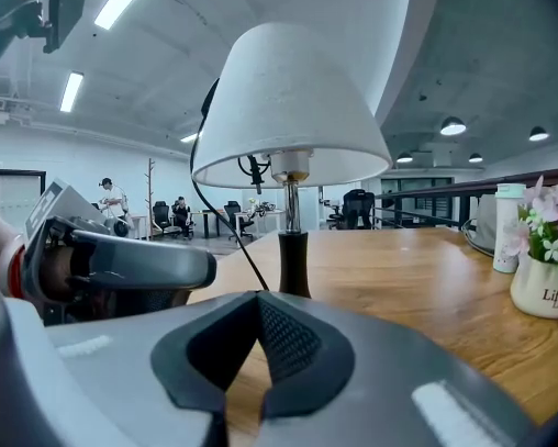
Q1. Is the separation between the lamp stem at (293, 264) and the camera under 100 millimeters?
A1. no

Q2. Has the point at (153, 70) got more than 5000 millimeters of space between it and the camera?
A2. no

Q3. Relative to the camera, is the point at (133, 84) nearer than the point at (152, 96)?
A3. yes

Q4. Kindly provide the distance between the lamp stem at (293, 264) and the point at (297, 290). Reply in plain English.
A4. It comes to 33 millimeters.

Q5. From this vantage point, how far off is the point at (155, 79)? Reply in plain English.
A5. That's 2041 millimeters.

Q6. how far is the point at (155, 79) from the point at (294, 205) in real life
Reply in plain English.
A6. Roughly 4165 millimeters.

